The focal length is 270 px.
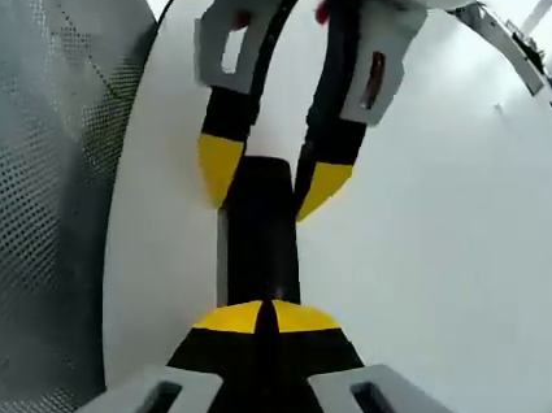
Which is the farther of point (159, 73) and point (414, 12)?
point (159, 73)

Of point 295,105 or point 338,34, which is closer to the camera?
point 338,34

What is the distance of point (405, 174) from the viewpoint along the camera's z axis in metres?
0.214

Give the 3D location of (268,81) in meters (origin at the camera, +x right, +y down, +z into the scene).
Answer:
(-0.006, -0.103, 0.208)

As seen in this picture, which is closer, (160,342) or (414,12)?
(414,12)

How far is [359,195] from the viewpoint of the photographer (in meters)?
0.191

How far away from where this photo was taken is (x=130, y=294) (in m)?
0.126

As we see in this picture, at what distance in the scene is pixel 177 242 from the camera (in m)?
0.145

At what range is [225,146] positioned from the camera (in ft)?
0.404

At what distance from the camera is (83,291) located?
12.5 centimetres

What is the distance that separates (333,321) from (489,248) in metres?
0.236

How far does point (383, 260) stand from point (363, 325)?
0.047 m

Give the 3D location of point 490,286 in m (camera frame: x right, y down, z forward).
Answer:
(0.210, 0.085, 0.200)

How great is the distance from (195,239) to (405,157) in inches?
7.36

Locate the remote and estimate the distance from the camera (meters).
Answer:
(260, 237), 0.146 meters

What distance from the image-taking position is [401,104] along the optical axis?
0.829 feet

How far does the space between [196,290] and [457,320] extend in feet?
0.666

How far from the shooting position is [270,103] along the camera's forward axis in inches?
7.86
